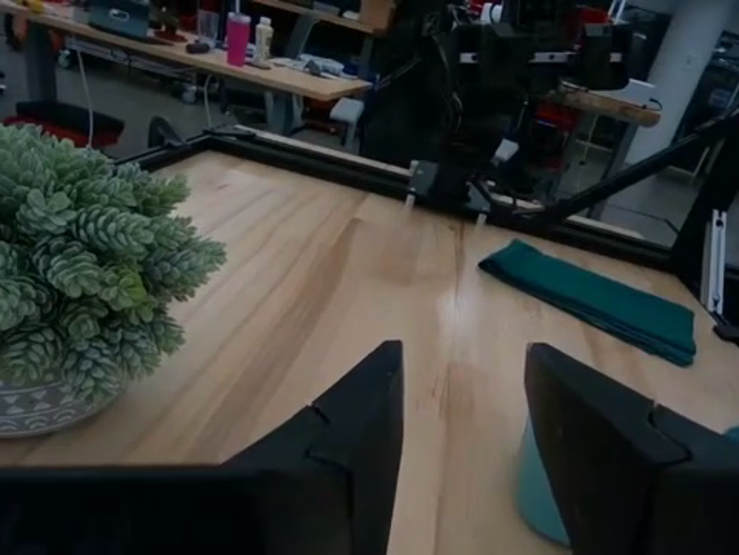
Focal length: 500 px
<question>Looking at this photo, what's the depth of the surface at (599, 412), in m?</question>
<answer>It's about 0.069 metres away.</answer>
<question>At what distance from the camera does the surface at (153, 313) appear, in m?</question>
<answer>Maybe 0.252 metres.</answer>
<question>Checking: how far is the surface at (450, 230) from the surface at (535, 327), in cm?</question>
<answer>approx 23.3 centimetres</answer>
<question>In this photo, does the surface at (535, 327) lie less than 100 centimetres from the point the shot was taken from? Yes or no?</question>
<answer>Yes</answer>
